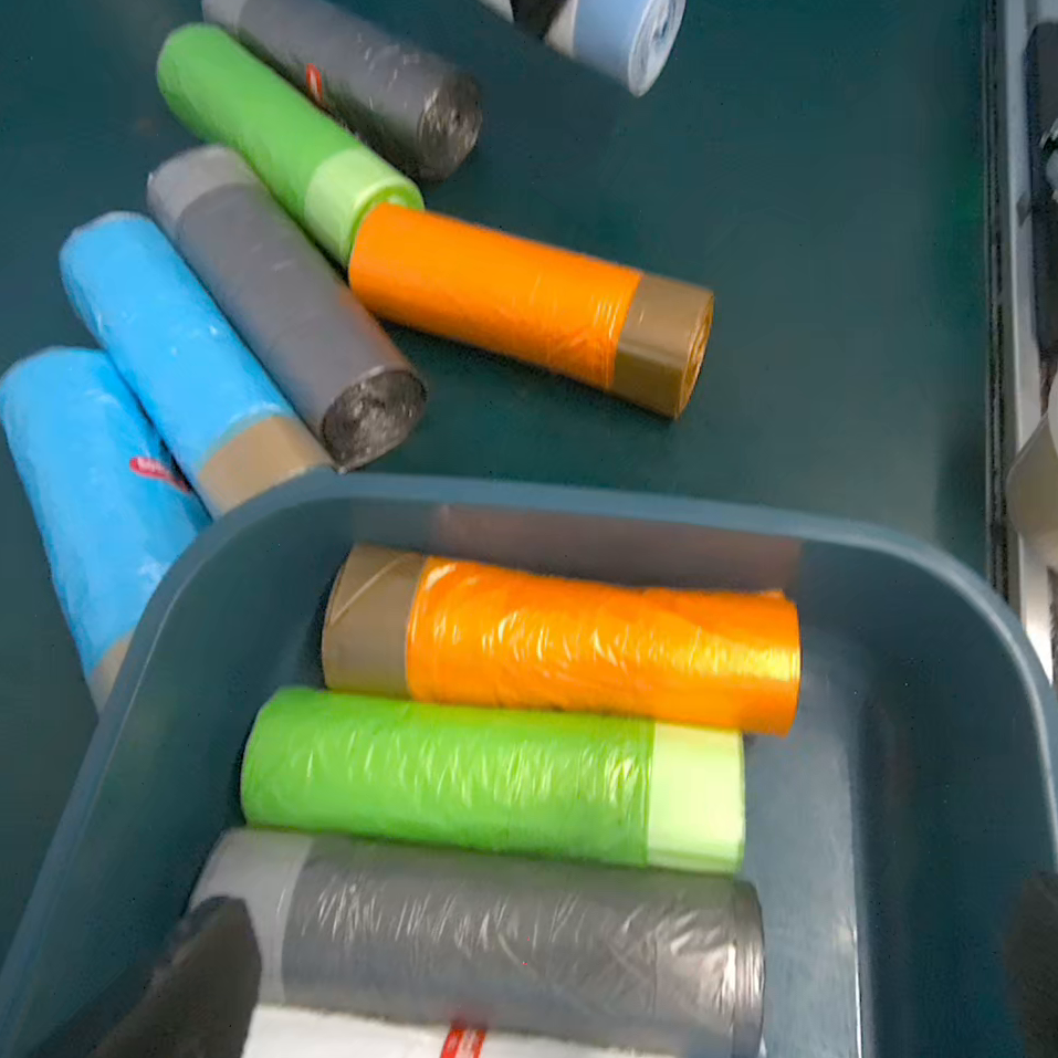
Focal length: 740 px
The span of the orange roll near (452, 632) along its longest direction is 15 cm.
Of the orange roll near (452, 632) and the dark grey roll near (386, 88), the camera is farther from the dark grey roll.
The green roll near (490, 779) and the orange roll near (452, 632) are 4 cm apart.
